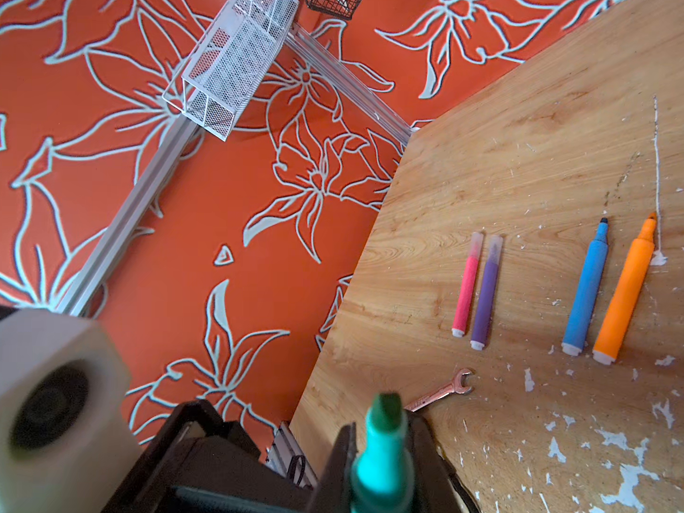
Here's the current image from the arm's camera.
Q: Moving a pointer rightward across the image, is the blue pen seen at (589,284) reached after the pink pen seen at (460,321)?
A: yes
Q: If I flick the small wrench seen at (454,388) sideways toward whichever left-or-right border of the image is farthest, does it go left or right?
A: left
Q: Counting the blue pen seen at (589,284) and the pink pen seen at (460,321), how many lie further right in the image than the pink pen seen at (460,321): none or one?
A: one
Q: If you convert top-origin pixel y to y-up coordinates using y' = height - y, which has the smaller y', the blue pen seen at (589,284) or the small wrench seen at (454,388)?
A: the small wrench
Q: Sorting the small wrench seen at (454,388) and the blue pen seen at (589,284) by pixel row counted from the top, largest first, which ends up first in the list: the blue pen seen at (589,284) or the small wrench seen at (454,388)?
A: the small wrench
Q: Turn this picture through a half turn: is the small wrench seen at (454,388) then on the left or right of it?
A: left
